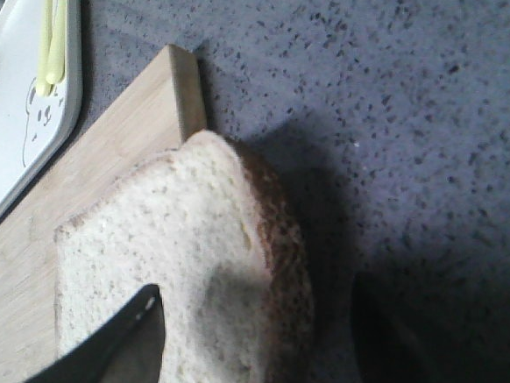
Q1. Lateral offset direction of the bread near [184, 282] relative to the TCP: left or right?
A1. left

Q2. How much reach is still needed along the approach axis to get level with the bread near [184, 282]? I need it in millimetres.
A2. 21 mm

